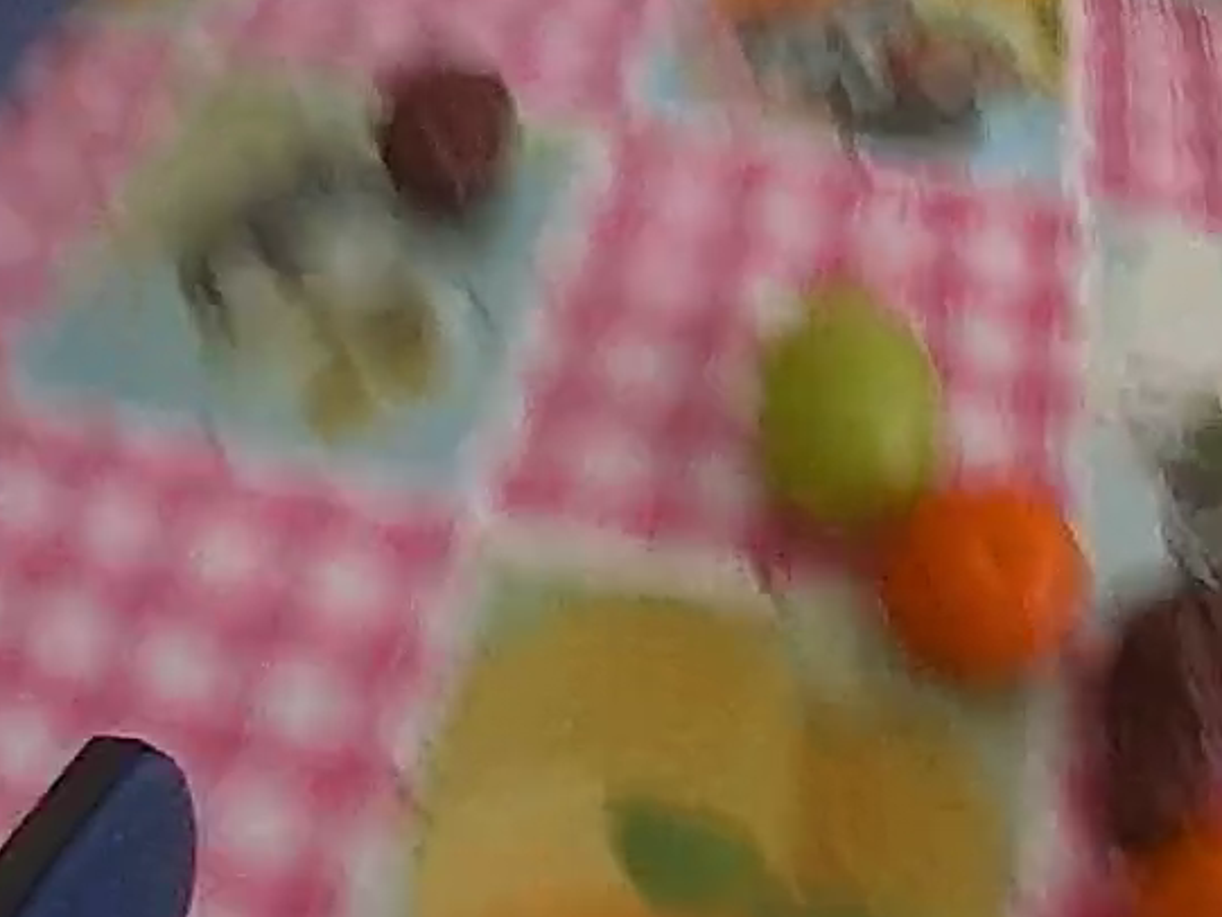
Ranking the objects by how close they appear to the image's bottom edge, closest first, does the orange at [979, 581] rank above the large green fruit at [852, 407]? Answer: yes
Suppose the planner flips the frame vertically. Which side, right or left, holds the orange at [979, 581]? Answer: right
The large green fruit at [852, 407] would fall on which page of a book spread, left or right, if the image is printed mirrored? Answer: left
